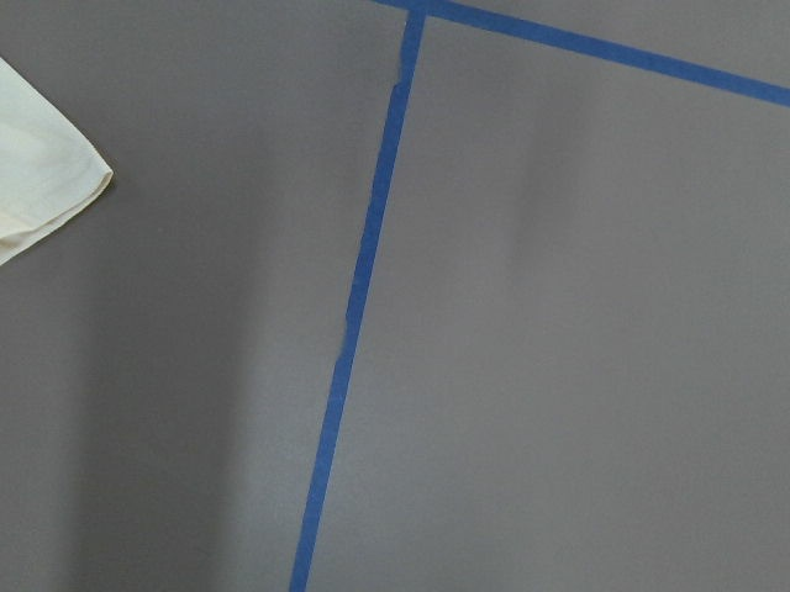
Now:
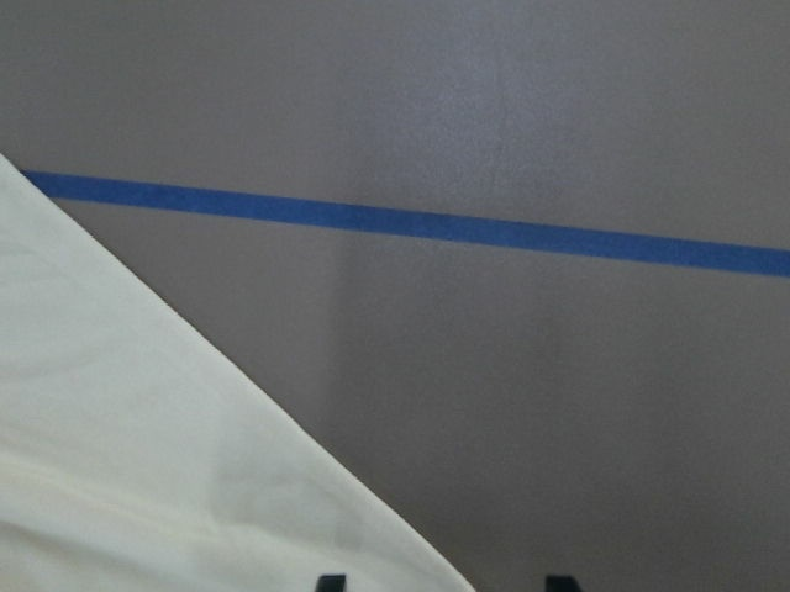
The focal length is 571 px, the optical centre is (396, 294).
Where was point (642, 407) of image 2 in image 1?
[213, 60]
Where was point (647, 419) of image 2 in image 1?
[215, 68]
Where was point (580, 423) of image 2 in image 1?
[175, 66]
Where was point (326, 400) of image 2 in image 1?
[16, 38]
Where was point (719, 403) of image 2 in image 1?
[259, 62]
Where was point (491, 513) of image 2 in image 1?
[117, 114]
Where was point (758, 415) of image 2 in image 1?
[281, 71]
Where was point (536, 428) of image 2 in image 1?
[148, 67]
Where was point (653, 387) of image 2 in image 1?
[222, 49]
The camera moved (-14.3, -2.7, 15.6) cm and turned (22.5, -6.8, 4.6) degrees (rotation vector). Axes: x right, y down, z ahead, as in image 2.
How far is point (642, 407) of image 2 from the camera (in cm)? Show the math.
Match in image 1: (213, 60)
Lens distortion: small
Corrected for the turn = (213, 60) rotated by (-22.5, 6.8, -4.6) degrees = (288, 310)
Parallax in x = 288 - 642 = -354 px
Pixels from centre = 288 - 396 = -108 px
Depth = (focal length × move right - pixels from centre × move ahead) / parallax = (571 × (-14.3) - (-108) × 15.6) / (-354) = (-8165.3 - (-1684.8)) / (-354) = -6480.5 / (-354) = 18.3 cm
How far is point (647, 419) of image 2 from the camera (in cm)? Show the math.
Match in image 1: (215, 68)
Lens distortion: small
Corrected for the turn = (215, 68) rotated by (-22.5, 6.8, -4.6) degrees = (290, 317)
Parallax in x = 290 - 647 = -357 px
Pixels from centre = 290 - 396 = -106 px
Depth = (focal length × move right - pixels from centre × move ahead) / parallax = (571 × (-14.3) - (-106) × 15.6) / (-357) = (-8165.3 - (-1653.6)) / (-357) = -6511.7 / (-357) = 18.2 cm
